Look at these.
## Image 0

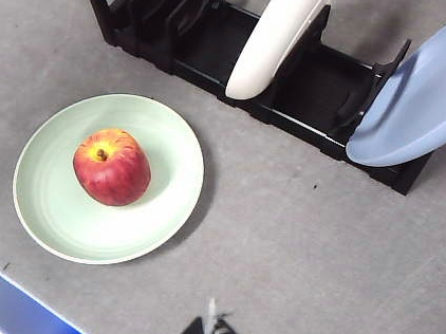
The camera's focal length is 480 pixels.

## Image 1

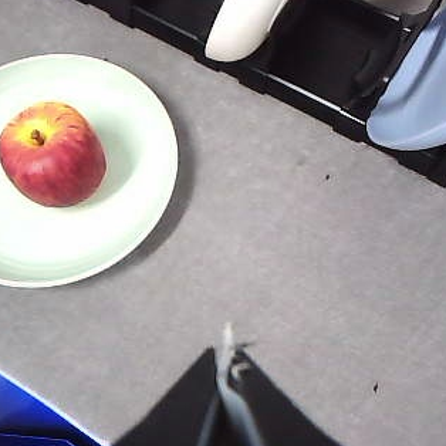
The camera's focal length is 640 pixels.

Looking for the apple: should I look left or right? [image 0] Left
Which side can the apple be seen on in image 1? Left
